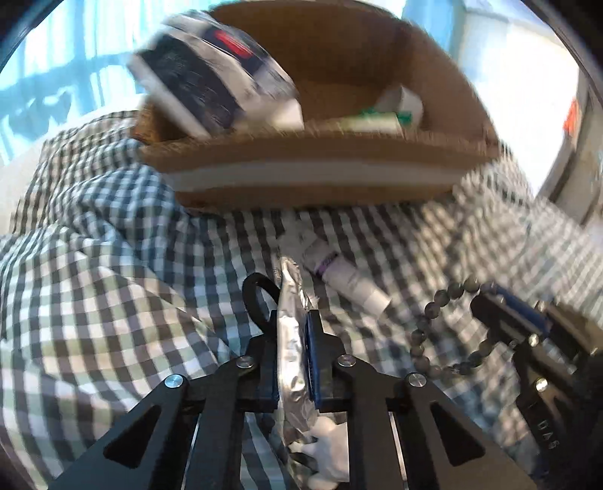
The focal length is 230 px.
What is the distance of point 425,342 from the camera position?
0.504ft

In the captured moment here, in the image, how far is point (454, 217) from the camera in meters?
0.206

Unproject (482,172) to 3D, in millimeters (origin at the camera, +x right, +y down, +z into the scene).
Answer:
(299, -135, 254)

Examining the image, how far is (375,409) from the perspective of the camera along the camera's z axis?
5.4 cm

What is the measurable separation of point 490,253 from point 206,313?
273mm

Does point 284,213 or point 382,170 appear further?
point 284,213

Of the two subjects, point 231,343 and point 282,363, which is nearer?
point 282,363

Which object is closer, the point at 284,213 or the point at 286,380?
the point at 286,380

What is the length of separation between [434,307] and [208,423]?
0.181 meters

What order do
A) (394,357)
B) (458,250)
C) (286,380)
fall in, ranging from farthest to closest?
(458,250), (394,357), (286,380)

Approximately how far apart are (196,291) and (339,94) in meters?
0.339

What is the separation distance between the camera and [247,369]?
2.95 inches

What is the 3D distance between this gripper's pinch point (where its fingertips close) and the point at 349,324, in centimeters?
6.3

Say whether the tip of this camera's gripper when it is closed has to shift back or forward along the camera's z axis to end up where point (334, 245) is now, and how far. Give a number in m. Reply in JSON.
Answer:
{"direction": "forward", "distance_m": 0.085}

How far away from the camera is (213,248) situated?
0.208 metres

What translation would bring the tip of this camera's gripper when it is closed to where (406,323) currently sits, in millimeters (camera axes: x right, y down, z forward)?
(91, 17, 33)

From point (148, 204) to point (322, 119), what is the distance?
24.5cm

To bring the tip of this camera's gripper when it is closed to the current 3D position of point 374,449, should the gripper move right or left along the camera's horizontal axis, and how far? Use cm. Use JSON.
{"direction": "right", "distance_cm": 2.0}

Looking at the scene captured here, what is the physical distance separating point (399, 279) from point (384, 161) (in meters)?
0.101

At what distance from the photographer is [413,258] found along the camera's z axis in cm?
19.8

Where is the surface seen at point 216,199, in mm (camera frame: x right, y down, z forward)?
(-71, -55, 204)

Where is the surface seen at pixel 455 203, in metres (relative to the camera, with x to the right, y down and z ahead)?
(0.184, -0.062, 0.209)

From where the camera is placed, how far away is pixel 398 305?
0.567 ft

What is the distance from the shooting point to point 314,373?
75mm

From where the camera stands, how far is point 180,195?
18.5 centimetres

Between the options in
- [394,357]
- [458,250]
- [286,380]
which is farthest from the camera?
[458,250]

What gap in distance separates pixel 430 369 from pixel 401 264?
99mm
